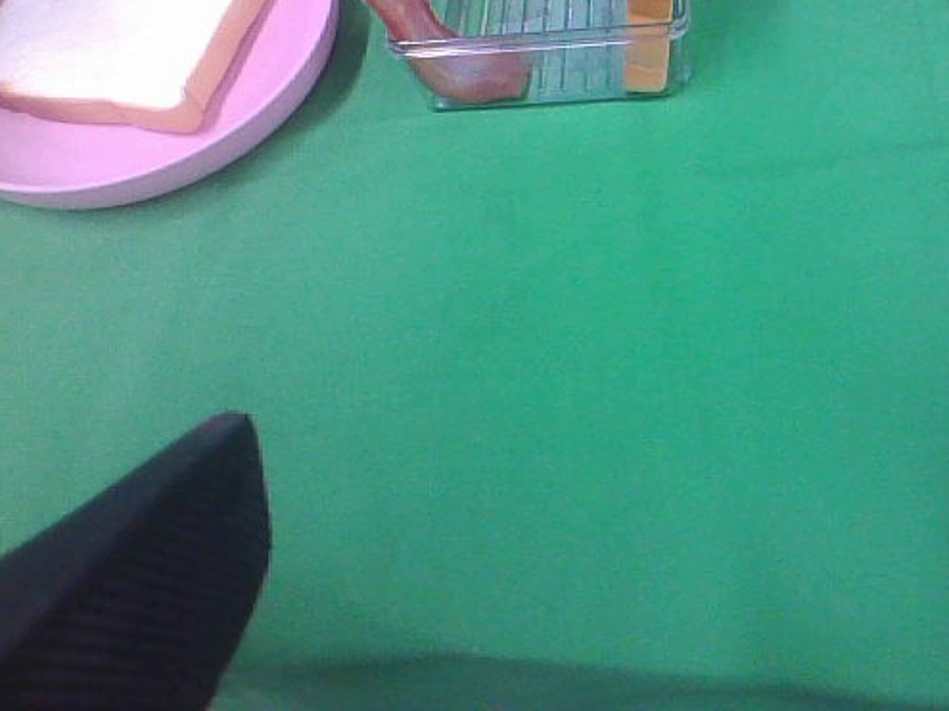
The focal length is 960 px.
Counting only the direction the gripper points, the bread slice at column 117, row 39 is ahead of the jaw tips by 34.9 centimetres.
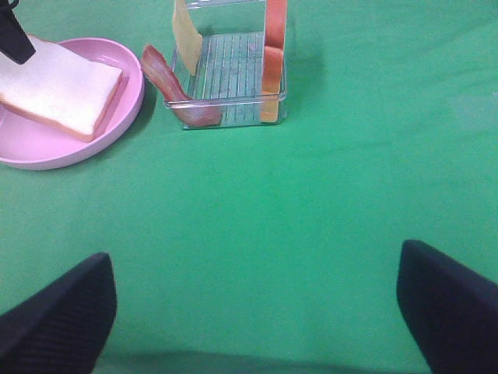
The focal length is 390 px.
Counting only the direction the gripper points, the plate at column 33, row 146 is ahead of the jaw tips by 33.5 centimetres.
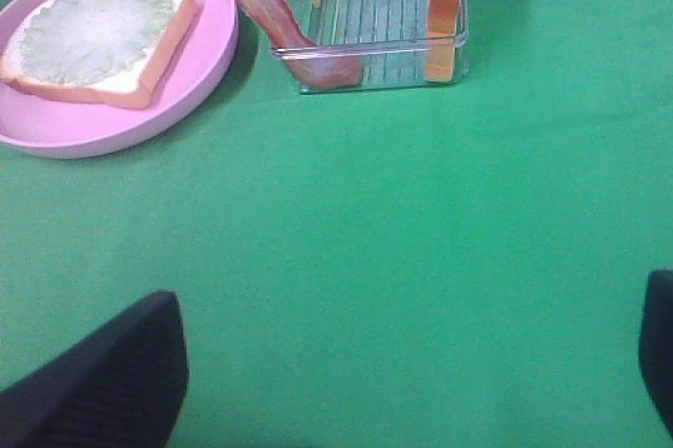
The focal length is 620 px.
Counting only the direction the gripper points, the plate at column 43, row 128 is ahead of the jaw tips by 32.9 centimetres.
